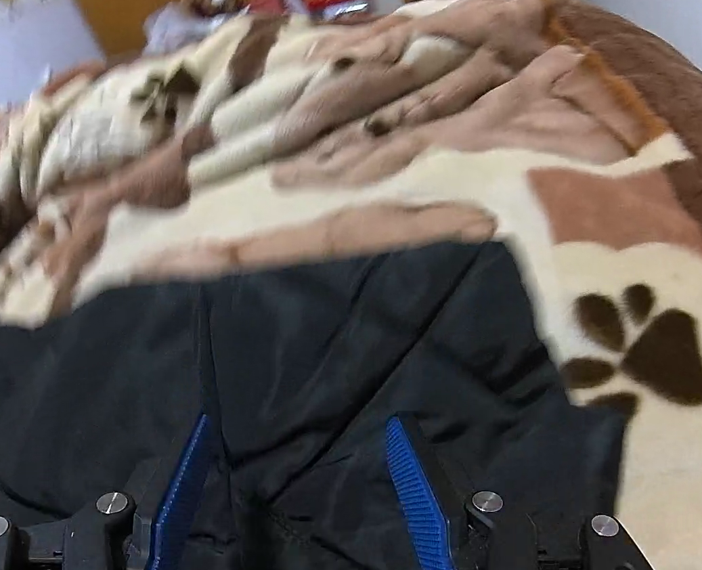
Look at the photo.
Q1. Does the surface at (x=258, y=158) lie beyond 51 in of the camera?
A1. No.

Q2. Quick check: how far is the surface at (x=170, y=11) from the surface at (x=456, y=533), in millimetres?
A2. About 2178 mm.

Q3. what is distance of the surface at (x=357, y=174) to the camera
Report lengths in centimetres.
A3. About 45.2 cm.

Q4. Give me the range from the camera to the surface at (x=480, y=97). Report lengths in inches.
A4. About 20.1 in.

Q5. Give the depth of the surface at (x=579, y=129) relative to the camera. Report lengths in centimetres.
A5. About 40.6 cm.

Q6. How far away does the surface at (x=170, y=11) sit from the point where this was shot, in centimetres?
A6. About 153.8 cm.

